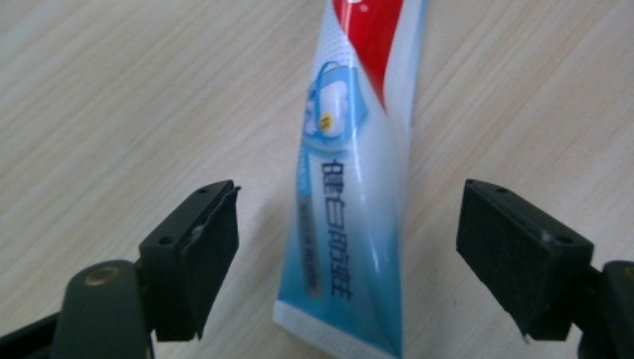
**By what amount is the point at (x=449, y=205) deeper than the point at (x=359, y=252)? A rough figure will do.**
37mm.

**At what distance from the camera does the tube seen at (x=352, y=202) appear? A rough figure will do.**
99mm.

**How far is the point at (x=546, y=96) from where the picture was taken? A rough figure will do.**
141mm.

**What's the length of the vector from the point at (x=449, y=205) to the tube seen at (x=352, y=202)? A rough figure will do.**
57mm.

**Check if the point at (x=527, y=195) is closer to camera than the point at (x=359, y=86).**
No.

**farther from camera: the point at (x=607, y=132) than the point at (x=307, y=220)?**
Yes.

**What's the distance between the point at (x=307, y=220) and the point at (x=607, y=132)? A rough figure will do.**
136mm.

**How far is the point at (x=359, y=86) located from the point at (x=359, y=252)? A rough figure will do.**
52mm.

